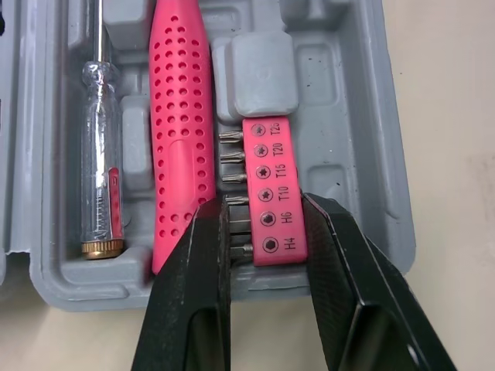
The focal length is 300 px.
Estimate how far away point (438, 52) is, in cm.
11.1
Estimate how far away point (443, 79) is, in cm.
11.0
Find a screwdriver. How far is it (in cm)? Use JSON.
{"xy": [101, 154], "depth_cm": 10.5}
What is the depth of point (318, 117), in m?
0.11
